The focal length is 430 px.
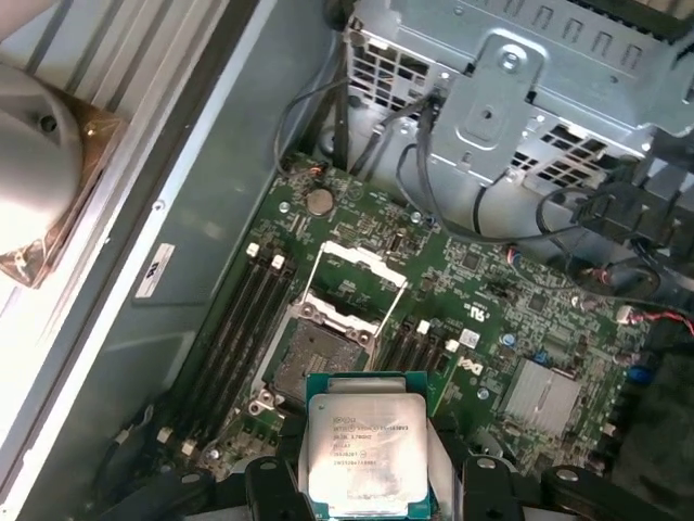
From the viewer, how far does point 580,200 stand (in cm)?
33.7

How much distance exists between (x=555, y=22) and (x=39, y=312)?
1.427 ft

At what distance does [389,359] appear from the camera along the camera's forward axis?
0.32 meters

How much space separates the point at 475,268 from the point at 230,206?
18.3 centimetres

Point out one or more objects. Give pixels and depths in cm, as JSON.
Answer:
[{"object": "green motherboard", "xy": [493, 315], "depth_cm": 32.2}, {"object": "cpu cover", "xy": [368, 259], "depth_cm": 27.9}]

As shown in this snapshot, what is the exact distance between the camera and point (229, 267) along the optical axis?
325mm

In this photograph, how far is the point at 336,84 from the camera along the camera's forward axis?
0.32 meters

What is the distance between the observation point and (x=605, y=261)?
31.4cm

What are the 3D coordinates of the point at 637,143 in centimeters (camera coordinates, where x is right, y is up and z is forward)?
(17.2, 7.1, 24.9)

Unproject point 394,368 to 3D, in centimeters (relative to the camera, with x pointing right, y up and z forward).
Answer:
(3.7, -7.6, 31.6)

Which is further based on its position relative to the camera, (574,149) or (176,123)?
(574,149)

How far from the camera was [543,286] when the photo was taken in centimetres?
32.0

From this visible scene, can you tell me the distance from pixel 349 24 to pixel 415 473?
0.816 feet

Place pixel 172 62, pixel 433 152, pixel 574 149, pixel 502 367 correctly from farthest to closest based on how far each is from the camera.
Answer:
pixel 172 62 > pixel 502 367 > pixel 574 149 > pixel 433 152

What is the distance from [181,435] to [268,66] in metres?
0.26

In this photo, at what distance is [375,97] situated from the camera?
33.2 cm

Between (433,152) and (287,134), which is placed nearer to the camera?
(433,152)

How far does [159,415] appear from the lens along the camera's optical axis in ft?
1.04
